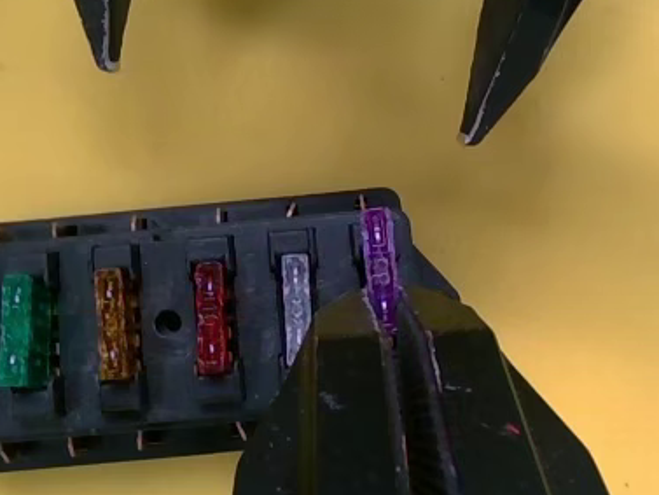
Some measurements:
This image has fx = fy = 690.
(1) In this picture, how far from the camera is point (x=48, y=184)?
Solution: 15.2 cm
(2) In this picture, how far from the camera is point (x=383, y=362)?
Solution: 7.3 cm
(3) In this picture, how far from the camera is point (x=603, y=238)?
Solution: 15.2 cm
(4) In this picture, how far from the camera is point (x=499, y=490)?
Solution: 6.1 cm
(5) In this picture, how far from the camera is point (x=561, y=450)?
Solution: 6.7 cm
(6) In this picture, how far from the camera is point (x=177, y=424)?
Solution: 12.8 cm
